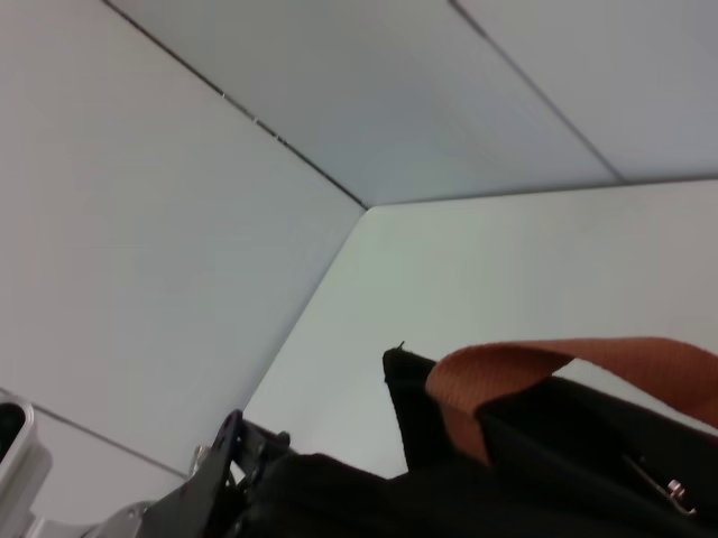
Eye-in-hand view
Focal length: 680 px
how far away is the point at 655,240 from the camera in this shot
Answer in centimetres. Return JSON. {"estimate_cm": 48.9}
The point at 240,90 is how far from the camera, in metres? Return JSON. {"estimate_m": 0.735}
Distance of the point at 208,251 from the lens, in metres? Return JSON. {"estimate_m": 0.810}
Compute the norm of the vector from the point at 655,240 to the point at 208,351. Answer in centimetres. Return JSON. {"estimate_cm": 53.4}
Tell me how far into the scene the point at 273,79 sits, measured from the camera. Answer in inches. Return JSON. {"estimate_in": 26.6}
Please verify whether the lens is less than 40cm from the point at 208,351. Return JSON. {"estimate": false}
